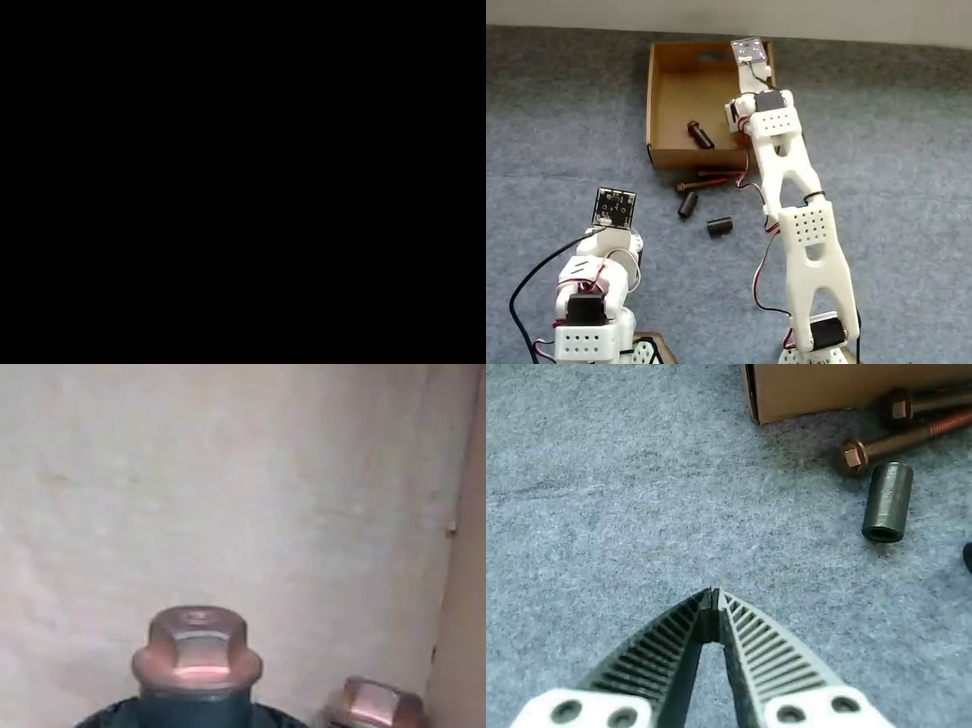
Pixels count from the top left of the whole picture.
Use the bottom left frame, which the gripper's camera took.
What's nearer the camera in this picture, pixel 267,652 or the copper bolt at 197,652?
copper bolt at 197,652
How far is pixel 459,457 from me, looking through this camera in m? Number only.
0.162
Tell me the distance from the viewpoint to pixel 232,401. Report lengths in m. Number only.
0.166
At what distance from the camera does pixel 213,562 appear in m? Number only.
0.162
Give me the range from the camera to pixel 250,577. Report lengths in m. Number only.
0.161
How far does pixel 401,556 lie from the point of view of this shot in m? Number only.
0.160
depth of pixel 183,540
Report lengths in m. Number only.
0.163
